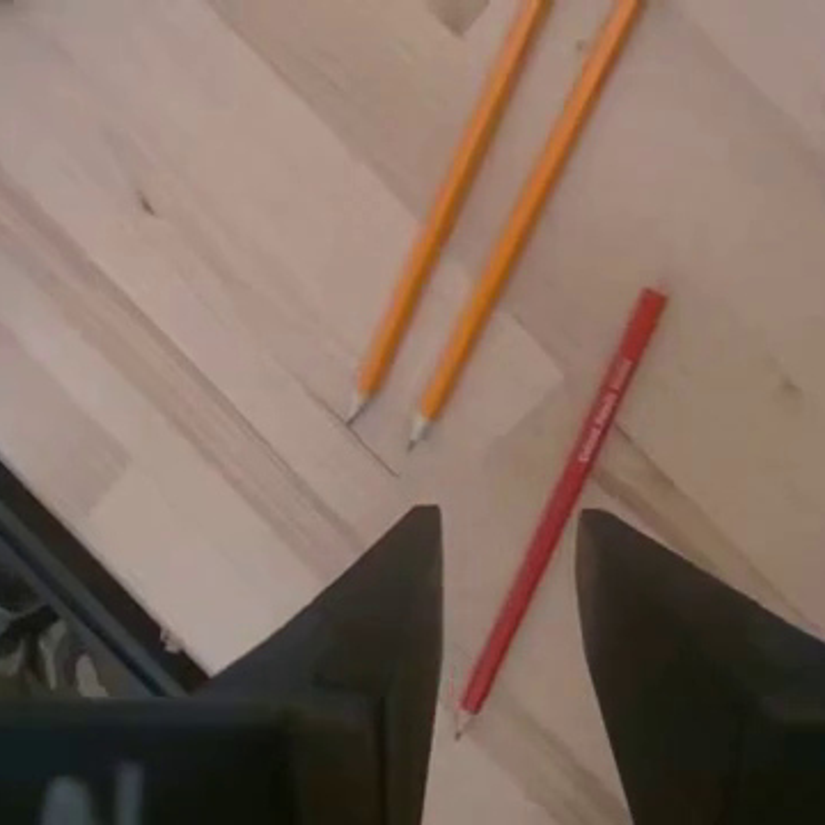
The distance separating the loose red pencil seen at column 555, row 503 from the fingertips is 134 mm.
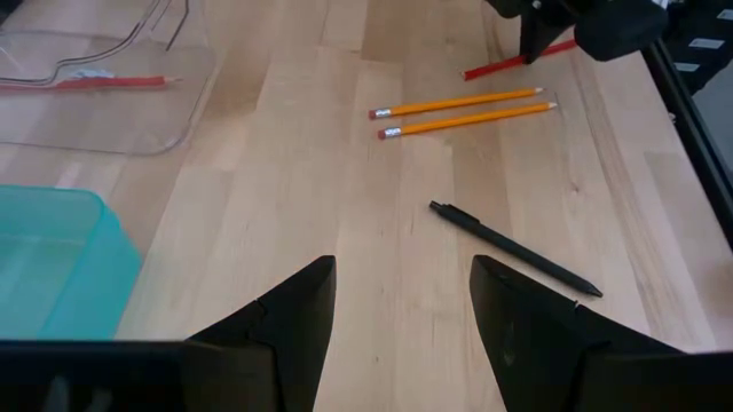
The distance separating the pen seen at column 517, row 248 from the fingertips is 214 mm.
